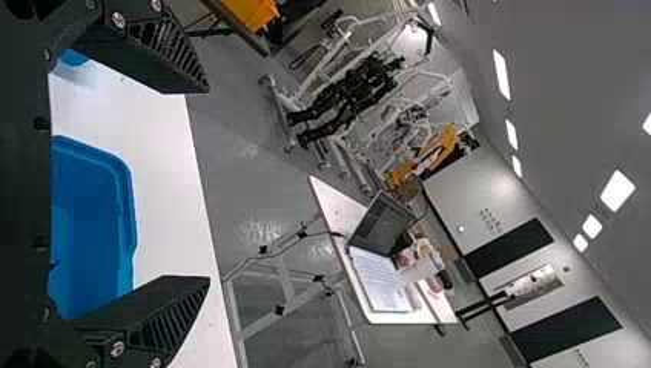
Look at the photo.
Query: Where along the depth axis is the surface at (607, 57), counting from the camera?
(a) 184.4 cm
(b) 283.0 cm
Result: b
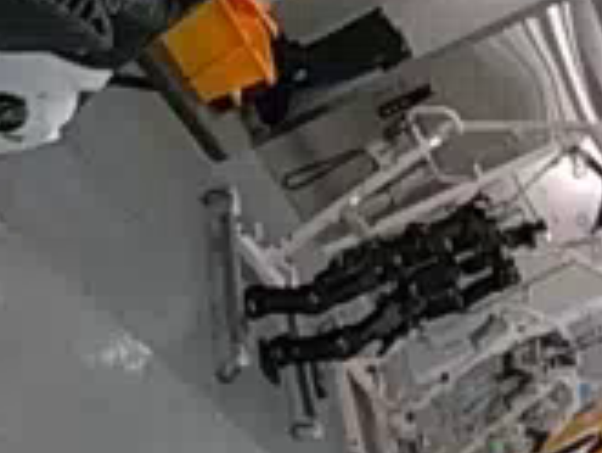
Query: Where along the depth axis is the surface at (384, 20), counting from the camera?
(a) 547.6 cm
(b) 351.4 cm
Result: a
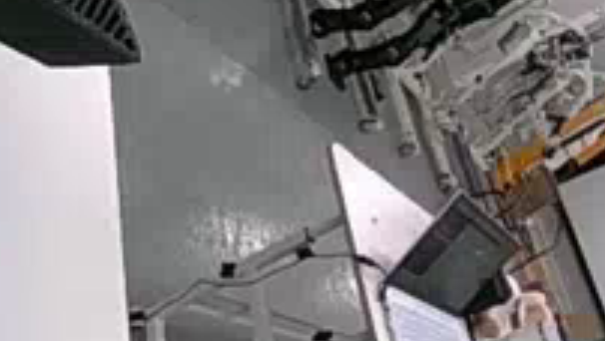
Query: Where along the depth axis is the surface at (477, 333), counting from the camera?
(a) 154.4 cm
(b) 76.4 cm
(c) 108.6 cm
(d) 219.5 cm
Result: a
